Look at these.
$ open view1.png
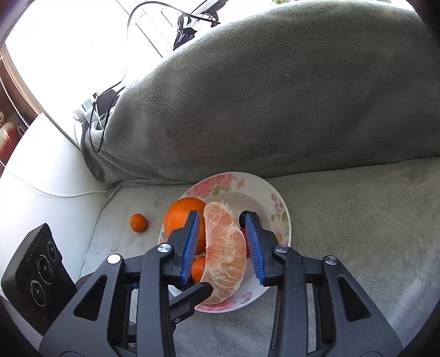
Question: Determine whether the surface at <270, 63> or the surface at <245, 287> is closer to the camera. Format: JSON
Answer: {"result": "surface at <270, 63>"}

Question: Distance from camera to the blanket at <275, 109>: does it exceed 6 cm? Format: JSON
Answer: {"result": true}

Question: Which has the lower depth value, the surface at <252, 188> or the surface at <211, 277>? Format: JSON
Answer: {"result": "surface at <211, 277>"}

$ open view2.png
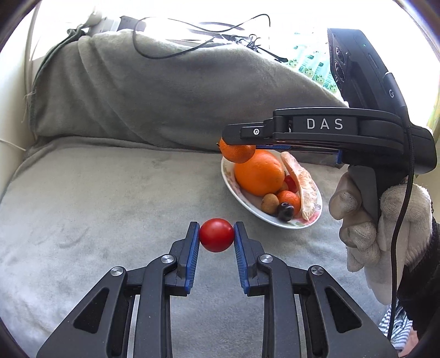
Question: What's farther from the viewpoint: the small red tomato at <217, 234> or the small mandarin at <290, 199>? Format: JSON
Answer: {"result": "small mandarin"}

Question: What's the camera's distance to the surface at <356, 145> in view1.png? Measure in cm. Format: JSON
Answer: {"result_cm": 14.2}

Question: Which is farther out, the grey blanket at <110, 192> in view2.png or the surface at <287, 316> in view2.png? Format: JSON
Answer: {"result": "grey blanket at <110, 192> in view2.png"}

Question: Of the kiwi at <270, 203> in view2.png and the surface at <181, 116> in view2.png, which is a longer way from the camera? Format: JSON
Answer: {"result": "surface at <181, 116> in view2.png"}

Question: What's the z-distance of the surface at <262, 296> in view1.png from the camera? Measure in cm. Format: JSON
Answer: {"result_cm": 14.0}

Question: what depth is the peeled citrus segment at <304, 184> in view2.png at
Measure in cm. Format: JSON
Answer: {"result_cm": 22.3}

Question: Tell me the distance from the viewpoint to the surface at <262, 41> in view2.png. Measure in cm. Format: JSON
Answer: {"result_cm": 26.6}

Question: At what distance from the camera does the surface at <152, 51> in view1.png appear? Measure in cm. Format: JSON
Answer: {"result_cm": 70.9}

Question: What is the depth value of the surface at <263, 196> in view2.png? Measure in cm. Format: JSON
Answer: {"result_cm": 24.3}

